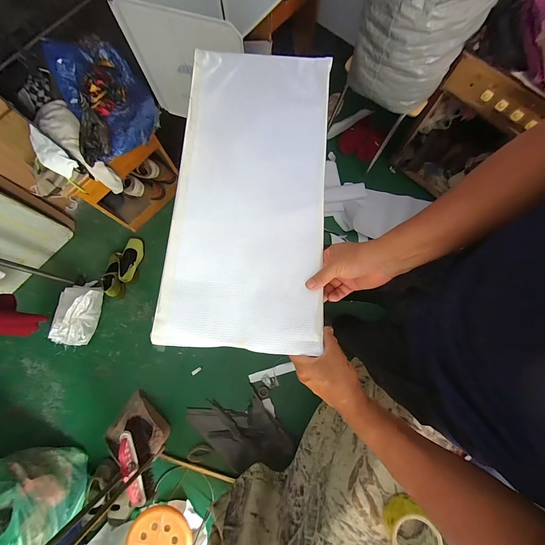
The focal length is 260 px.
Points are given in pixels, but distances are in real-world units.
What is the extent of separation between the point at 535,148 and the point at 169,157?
1.369m

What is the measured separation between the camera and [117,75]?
3.017 ft

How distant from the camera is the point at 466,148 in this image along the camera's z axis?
1.305 m

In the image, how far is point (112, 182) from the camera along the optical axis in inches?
37.84

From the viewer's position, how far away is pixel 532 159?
269 mm

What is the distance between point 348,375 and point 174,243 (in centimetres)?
35.8

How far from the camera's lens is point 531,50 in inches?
31.86

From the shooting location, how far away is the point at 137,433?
1083mm

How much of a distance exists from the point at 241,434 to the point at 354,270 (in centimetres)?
118.1

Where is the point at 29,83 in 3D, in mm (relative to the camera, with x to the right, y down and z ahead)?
(-775, -603, 816)

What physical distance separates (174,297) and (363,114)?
1607 millimetres

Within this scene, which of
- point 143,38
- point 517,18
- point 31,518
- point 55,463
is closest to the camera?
point 143,38

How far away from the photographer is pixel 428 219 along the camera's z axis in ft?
1.080

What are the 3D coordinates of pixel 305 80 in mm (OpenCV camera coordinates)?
(70, -405, 537)

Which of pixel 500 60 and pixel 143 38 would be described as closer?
pixel 143 38

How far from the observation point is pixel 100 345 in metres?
1.346

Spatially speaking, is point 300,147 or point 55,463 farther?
point 55,463

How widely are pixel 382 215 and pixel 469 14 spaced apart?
0.773 meters

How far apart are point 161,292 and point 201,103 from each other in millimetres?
382

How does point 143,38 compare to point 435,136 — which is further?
point 435,136

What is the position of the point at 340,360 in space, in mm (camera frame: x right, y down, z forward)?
(104, 135, 391)

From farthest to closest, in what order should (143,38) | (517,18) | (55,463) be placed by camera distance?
(55,463)
(517,18)
(143,38)

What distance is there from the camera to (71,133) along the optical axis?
0.848 m
